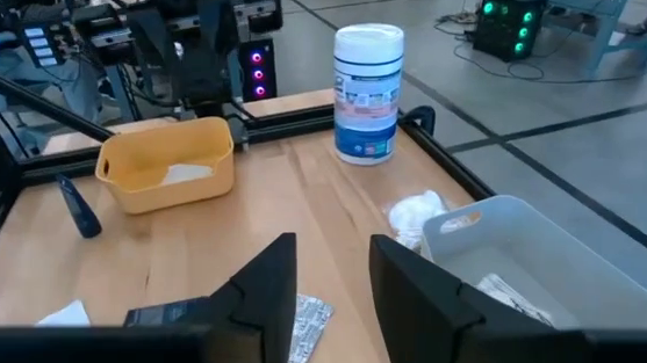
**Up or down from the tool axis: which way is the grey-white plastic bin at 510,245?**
Down.

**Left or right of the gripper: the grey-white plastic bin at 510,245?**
Right.

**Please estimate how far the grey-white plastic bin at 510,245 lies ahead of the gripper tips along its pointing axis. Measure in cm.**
Around 32 centimeters.

